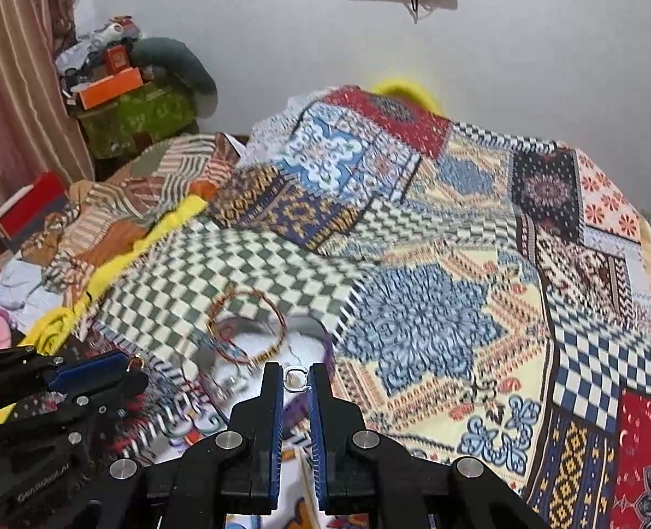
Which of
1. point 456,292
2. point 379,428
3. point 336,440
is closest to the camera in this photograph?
point 336,440

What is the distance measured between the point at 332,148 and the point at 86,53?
5.266ft

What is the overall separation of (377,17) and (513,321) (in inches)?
49.26

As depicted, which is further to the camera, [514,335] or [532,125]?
[532,125]

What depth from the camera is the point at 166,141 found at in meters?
0.992

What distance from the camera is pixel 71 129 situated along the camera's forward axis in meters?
1.238

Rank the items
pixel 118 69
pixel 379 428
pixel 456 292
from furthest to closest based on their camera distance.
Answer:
pixel 118 69, pixel 456 292, pixel 379 428

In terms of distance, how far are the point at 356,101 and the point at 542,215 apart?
1.300 ft

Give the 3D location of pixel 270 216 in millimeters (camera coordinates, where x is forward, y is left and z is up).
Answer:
(433, 71, 63)

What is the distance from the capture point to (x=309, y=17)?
109.1cm

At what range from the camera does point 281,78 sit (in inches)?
52.26

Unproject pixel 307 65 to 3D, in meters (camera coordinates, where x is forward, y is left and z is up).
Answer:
(1.249, 0.055, 0.842)

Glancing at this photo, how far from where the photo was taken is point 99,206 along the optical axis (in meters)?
0.743

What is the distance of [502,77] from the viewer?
3.261ft

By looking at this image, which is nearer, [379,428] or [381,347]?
[379,428]

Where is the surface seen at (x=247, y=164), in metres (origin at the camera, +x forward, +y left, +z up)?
(0.548, 0.129, 0.172)

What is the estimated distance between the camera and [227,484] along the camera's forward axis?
61 millimetres

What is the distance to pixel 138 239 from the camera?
0.674 metres

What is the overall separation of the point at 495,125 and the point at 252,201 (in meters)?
1.146

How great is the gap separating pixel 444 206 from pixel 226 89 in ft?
4.560

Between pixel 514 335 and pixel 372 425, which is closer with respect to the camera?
pixel 372 425

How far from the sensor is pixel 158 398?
0.229 metres

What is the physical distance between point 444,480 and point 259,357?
191 mm
